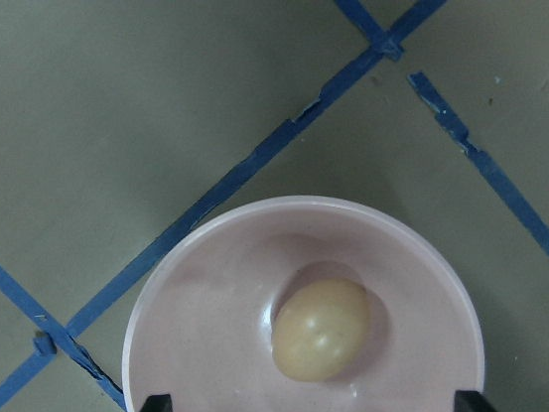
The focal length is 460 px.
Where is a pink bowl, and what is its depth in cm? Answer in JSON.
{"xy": [197, 346], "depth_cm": 23.4}
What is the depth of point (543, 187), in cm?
25.1
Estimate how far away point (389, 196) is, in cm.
25.1
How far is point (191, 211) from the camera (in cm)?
25.0
